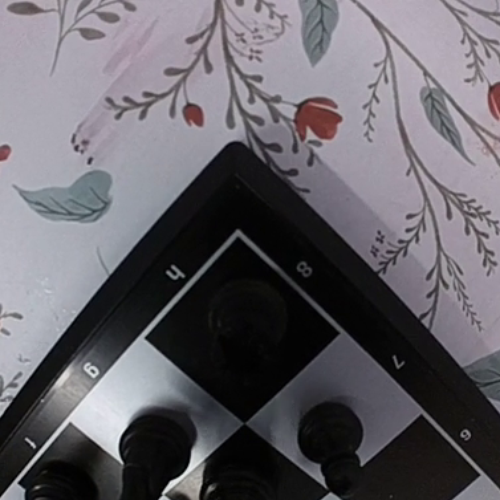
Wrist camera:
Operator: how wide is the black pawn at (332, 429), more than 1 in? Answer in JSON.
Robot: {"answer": false}
